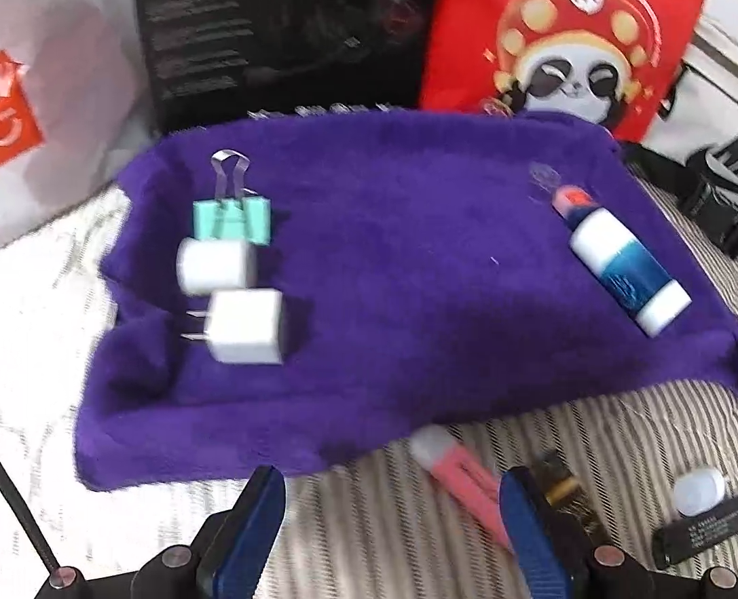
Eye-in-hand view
1. Check whether the distance from the camera to the small dark bottle at (563, 490) exceeds 20 cm. Answer in JSON.
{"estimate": false}
2. Which of the purple towel at (400, 276) and the pink pen at (461, 483) is at the greater distance from the camera? Answer in JSON.
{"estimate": "purple towel"}
3. How far is the spot at pixel (418, 353) from me, looking through this camera (cm)? Answer in JSON.
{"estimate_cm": 19.1}
4. I want to know how far the teal binder clip at (231, 218) is from the camera. Measure in cm. Answer in JSON.
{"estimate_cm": 22.2}
5. distance from camera to the white cap at (698, 491) (cm)? Answer in JSON.
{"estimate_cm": 13.7}
6. How far is the blue-and-white bottle at (627, 267) from where the picture was taken (cm)? Answer in JSON.
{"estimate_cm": 20.1}
7. how far is it the spot at pixel (689, 182) to the pink pen at (461, 483)
Measure in cm. Answer in JSON.
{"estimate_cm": 35.9}
